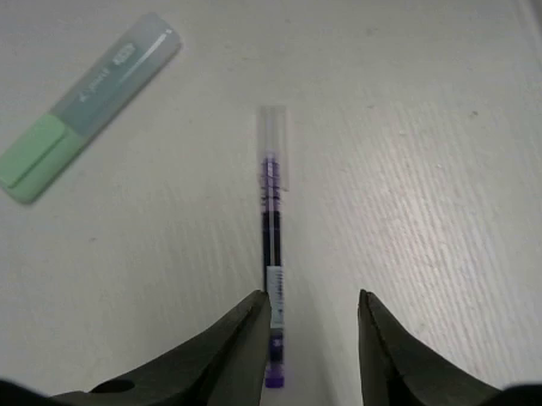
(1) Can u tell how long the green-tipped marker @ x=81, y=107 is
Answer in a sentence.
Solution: It's about 11.7 cm long.
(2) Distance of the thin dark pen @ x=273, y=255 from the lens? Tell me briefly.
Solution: Depth: 23.3 cm.
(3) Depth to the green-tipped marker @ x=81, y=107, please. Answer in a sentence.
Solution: The green-tipped marker @ x=81, y=107 sits about 23.3 cm away.
